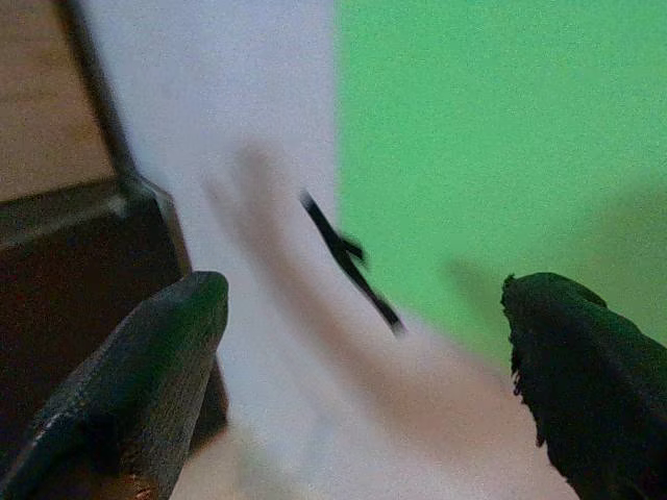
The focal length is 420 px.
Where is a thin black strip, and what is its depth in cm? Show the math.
Position in the image: (348, 260)
Opposite edges: (305, 190), (400, 332)
Apparent size = √((400 - 305)² + (332 - 190)²) = 171 px
Real size ≈ 13.1 cm
Depth = focal length · real size / apparent size = 420 · 13.1 / 171 = 32.2 cm
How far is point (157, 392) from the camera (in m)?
0.064
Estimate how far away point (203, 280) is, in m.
0.093
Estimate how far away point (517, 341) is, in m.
0.096
